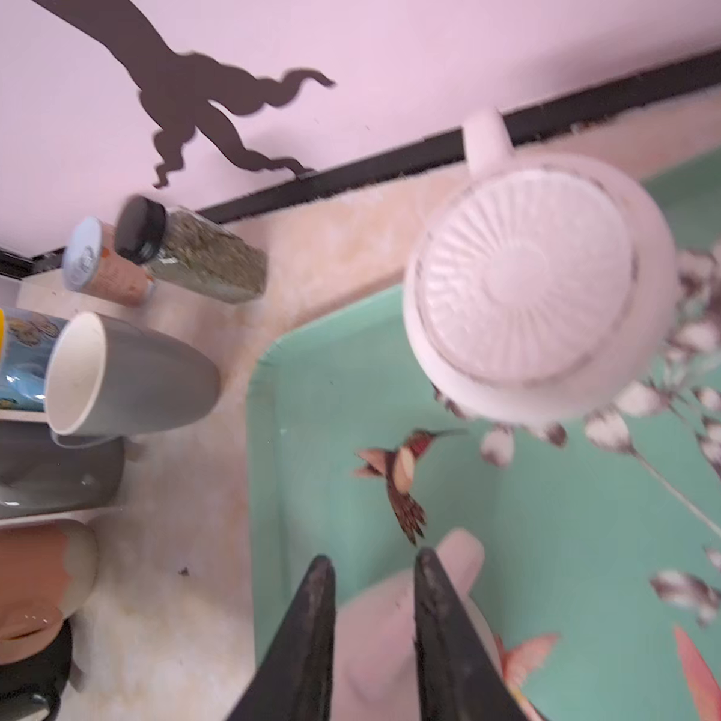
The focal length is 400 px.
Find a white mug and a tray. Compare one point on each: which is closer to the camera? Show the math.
White mug: pixel (129, 379), depth ≈ 27.6 cm
Tray: pixel (593, 539), depth ≈ 18.5 cm
Comparison: 18.5 < 27.6
Closer to the camera: tray
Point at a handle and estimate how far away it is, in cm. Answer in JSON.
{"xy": [485, 131], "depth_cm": 16.7}
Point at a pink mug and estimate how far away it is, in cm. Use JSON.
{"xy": [17, 577], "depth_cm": 33.6}
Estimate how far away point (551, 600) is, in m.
0.189
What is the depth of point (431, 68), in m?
0.265
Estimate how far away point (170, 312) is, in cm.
41.5
